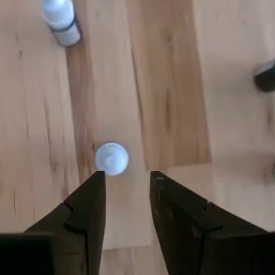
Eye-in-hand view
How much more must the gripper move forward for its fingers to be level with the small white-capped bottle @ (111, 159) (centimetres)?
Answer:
1.6 centimetres.
